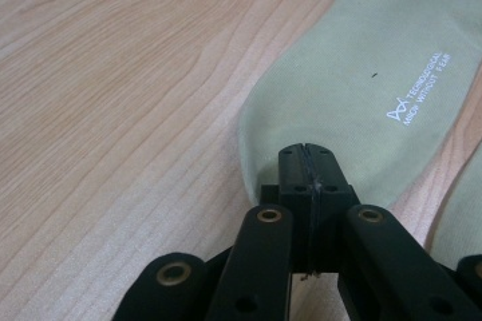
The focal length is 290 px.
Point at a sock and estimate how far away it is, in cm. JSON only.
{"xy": [362, 92], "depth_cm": 11.4}
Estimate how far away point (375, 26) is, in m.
0.143
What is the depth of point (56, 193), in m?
0.113
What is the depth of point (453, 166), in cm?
11.6
